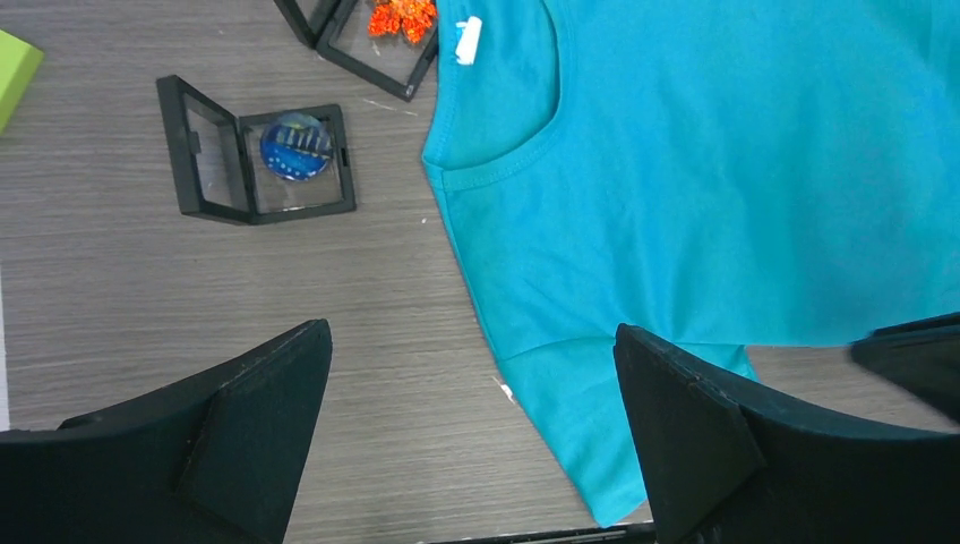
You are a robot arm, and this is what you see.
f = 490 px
1. gripper to the small yellow block at pixel <25, 65>: go left or go right?
Hmm, left.
